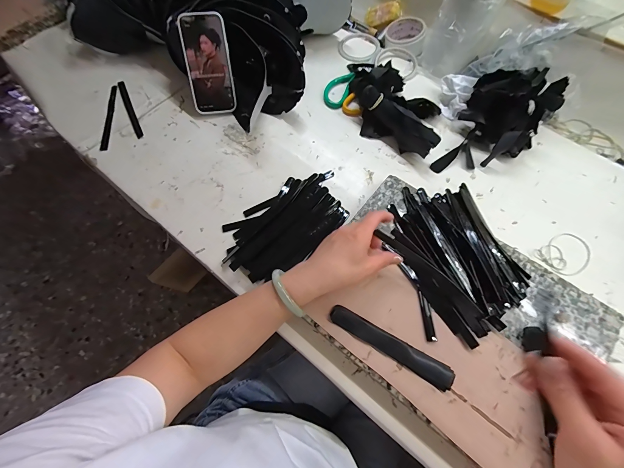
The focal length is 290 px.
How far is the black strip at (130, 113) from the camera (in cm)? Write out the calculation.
Edge pixels: (119, 81), (140, 138)
Actual size across the view ≈ 12.6 cm
Apparent size = √((140 - 119)² + (138 - 81)²) = 61 px
Distance from the camera = focal length × actual size / apparent size = 290 × 12.6 / 61 = 59.9 cm
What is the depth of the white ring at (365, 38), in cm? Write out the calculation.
Edge pixels: (337, 48), (381, 48)
Actual size across the view ≈ 10.0 cm
Apparent size = 381 - 337 = 44 px
Distance from the camera = focal length × actual size / apparent size = 290 × 10.0 / 44 = 65.9 cm
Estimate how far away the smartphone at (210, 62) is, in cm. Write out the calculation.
Edge pixels: (198, 11), (216, 113)
Actual size across the view ≈ 20.0 cm
Apparent size = √((216 - 198)² + (113 - 11)²) = 104 px
Distance from the camera = focal length × actual size / apparent size = 290 × 20.0 / 104 = 55.8 cm
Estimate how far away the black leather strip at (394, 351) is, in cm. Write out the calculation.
Edge pixels: (332, 308), (452, 384)
Actual size across the view ≈ 18.9 cm
Apparent size = √((452 - 332)² + (384 - 308)²) = 142 px
Distance from the camera = focal length × actual size / apparent size = 290 × 18.9 / 142 = 38.6 cm
